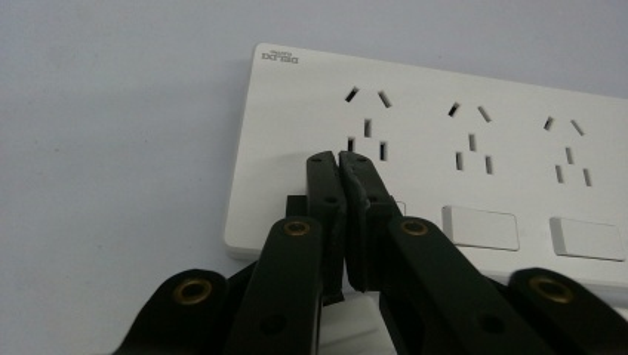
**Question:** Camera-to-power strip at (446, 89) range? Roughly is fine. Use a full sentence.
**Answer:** The power strip at (446, 89) appears at a camera distance of 137 millimeters.

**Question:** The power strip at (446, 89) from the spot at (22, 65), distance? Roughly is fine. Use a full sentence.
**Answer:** The segment joining the power strip at (446, 89) and the spot at (22, 65) has a length of 187 millimeters.

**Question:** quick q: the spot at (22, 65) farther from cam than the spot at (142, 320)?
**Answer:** Yes

